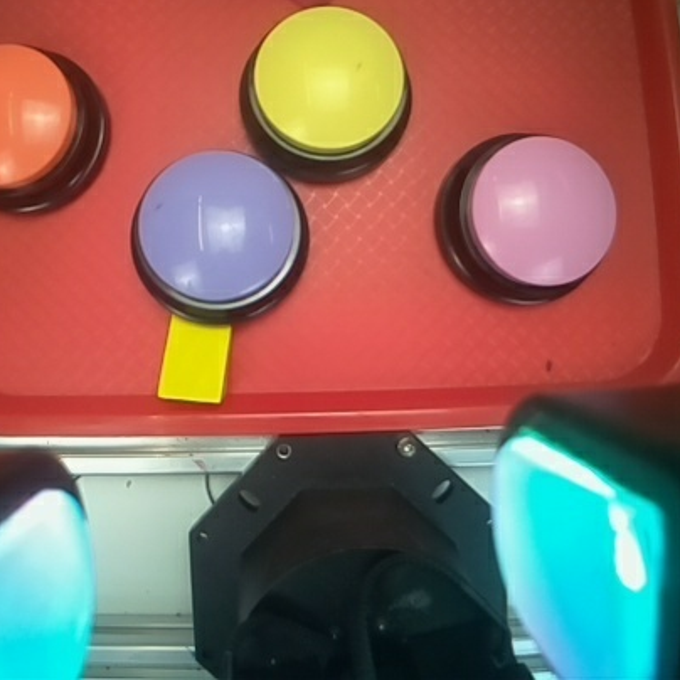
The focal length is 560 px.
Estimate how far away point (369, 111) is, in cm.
25.9
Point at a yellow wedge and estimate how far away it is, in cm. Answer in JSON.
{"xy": [196, 362], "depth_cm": 26.8}
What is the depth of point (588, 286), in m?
0.29
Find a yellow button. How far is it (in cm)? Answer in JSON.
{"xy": [329, 81], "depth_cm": 25.8}
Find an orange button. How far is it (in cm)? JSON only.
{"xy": [9, 118], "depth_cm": 25.3}
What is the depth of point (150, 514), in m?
0.28
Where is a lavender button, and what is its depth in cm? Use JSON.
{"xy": [216, 229], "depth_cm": 25.2}
